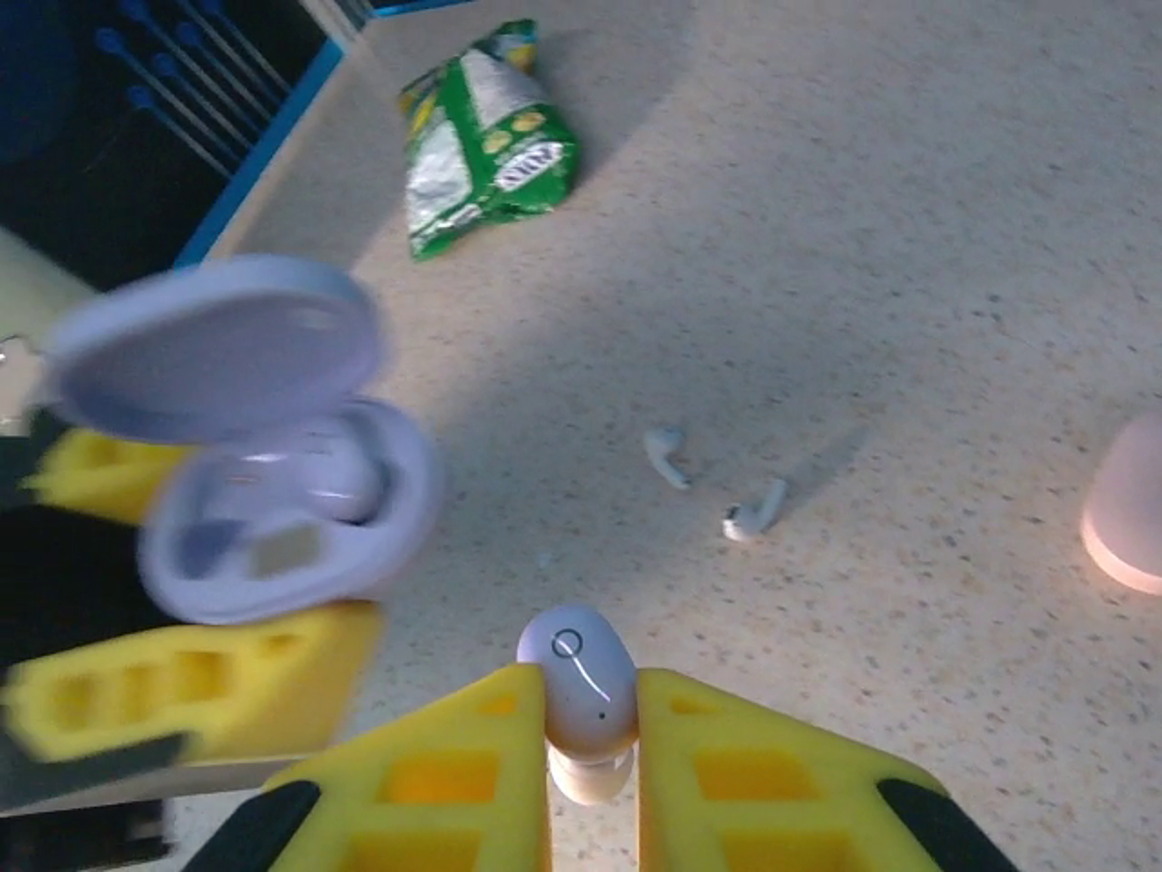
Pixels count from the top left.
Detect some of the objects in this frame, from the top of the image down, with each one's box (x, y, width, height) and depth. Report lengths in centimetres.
green snack bag: [399, 20, 178, 240], 44.1 cm
white wireless earbud: [285, 418, 100, 105], 13.3 cm
white wireless earbud: [643, 427, 47, 63], 31.6 cm
white wireless earbud: [723, 480, 65, 63], 27.9 cm
white wireless earbud: [517, 605, 120, 200], 9.1 cm

